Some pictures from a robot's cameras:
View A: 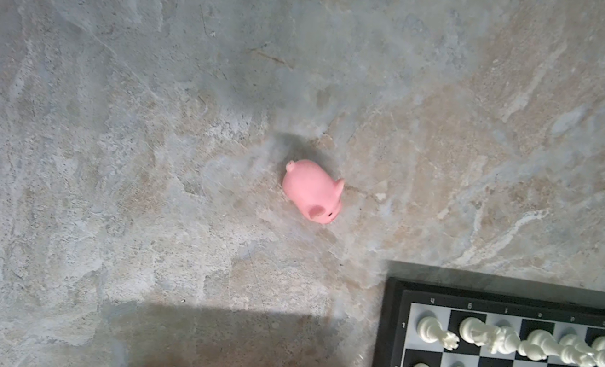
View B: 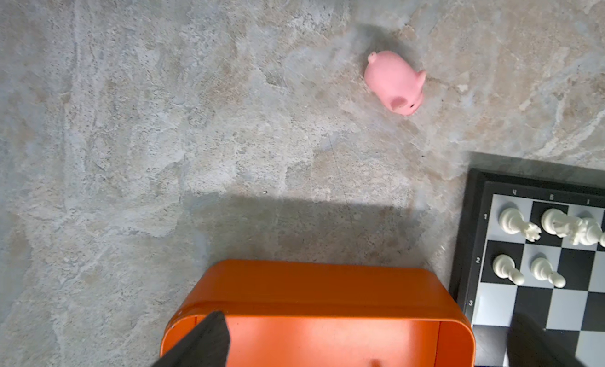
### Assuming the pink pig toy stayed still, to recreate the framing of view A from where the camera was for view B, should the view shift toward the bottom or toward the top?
Toward the top

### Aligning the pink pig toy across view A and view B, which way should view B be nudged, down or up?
Down

